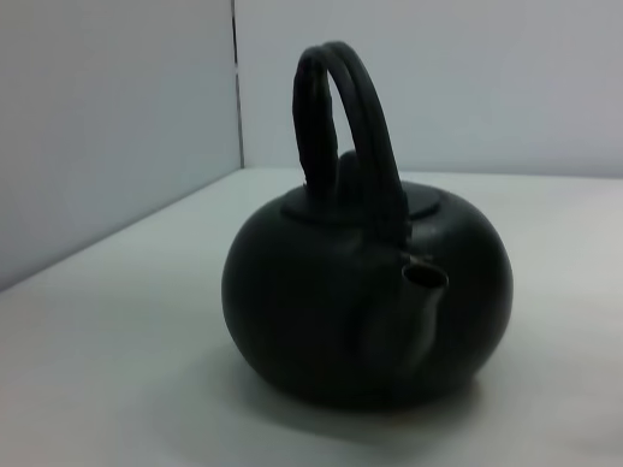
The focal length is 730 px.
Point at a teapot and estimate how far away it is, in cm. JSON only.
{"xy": [371, 302], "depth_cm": 28.8}
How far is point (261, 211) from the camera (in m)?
0.356
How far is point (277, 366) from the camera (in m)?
0.329
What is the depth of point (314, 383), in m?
0.322
